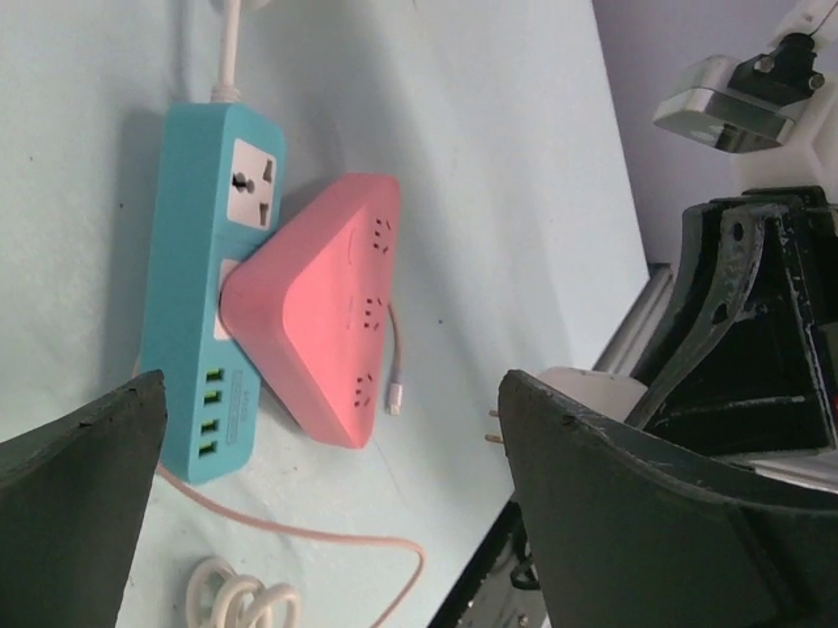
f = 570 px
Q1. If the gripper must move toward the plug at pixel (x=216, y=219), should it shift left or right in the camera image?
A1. left

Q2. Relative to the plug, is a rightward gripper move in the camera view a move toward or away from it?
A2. away from

